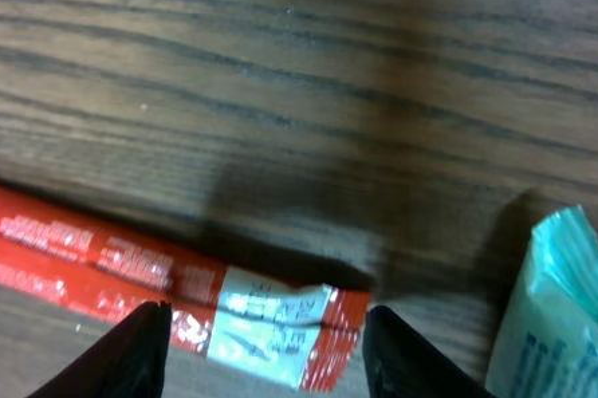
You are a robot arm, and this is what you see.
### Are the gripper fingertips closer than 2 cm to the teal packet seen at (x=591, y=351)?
No.

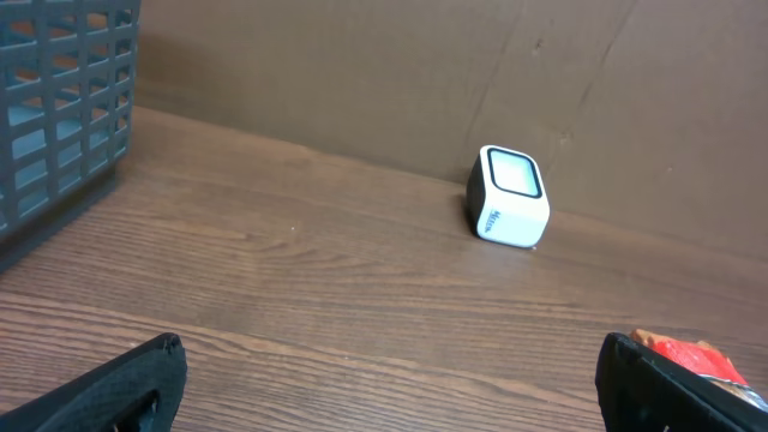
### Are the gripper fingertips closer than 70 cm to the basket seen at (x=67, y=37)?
Yes.

